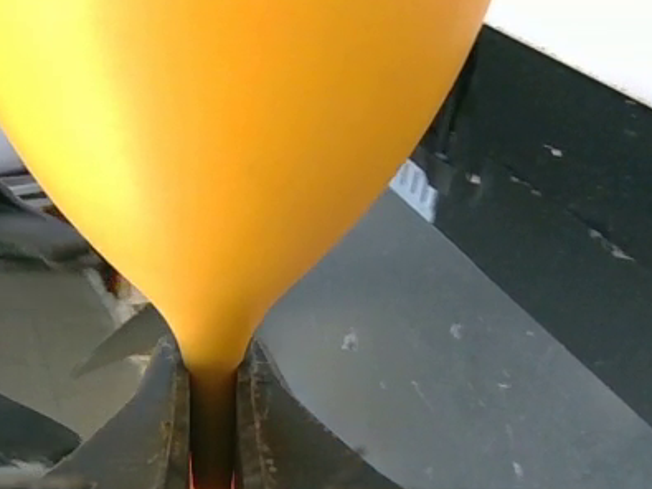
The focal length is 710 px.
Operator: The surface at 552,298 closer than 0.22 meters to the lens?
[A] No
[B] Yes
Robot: [A]
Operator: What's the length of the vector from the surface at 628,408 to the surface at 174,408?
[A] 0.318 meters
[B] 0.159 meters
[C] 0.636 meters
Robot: [A]
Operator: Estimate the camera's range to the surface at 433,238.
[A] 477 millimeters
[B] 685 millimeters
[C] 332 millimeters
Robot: [A]
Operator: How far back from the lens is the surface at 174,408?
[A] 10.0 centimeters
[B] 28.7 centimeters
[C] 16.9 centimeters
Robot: [A]
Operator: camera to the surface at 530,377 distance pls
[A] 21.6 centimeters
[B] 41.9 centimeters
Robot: [B]
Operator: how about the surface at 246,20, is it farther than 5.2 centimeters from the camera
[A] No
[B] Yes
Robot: [B]
